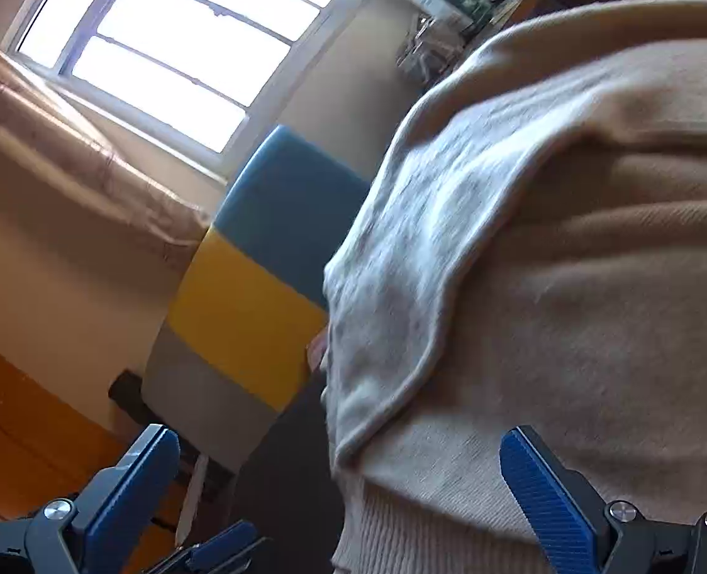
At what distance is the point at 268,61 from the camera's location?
1267 millimetres

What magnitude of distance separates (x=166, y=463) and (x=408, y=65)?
129.3 centimetres

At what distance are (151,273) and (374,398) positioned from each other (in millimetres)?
1365

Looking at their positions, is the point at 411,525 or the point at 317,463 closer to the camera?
the point at 411,525

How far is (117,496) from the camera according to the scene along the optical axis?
2.55 inches

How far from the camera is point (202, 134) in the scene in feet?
4.324

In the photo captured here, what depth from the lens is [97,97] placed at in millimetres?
1233

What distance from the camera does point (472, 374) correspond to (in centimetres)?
16.9

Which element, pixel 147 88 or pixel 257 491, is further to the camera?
pixel 147 88

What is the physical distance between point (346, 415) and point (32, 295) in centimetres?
176.6

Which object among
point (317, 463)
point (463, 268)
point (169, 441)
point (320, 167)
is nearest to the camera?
point (169, 441)

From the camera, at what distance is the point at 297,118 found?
1.304 meters

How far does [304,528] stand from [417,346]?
0.323 metres

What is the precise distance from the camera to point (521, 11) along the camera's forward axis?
78.7 cm

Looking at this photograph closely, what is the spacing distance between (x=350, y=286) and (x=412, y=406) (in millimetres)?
102

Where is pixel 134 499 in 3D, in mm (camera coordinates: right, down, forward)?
(-51, 50, 71)

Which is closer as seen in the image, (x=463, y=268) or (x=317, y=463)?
(x=463, y=268)

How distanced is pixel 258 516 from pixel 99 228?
4.233 feet

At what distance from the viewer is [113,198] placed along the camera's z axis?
1239 mm

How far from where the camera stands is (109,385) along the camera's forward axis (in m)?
1.419

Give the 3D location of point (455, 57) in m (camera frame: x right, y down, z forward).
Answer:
(0.319, -0.708, 1.018)

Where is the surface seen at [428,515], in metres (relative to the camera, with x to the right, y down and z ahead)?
(0.038, 0.110, 0.163)

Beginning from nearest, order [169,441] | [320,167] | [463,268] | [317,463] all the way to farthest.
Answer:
[169,441] → [463,268] → [317,463] → [320,167]
